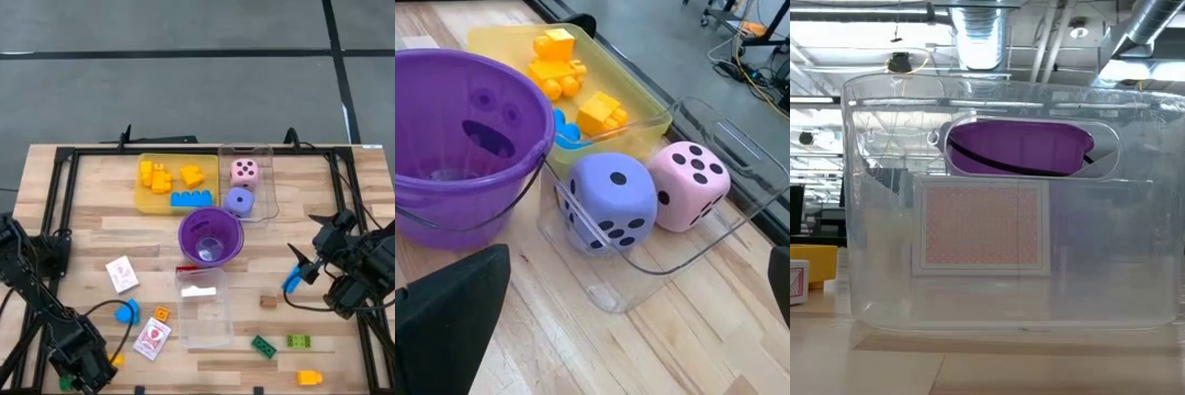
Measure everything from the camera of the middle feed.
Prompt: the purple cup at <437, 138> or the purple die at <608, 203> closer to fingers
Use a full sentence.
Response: From the fingertips, the nearer of the purple cup at <437, 138> and the purple die at <608, 203> is the purple die.

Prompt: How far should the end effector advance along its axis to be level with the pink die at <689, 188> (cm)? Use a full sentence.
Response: Only counting the approach direction, the pink die at <689, 188> is forward of the fingertip plane by 26.8cm.

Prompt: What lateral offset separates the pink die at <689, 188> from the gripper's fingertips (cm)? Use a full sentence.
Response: In the left-right direction, the pink die at <689, 188> is displaced from the claw by 7.7cm to the right.

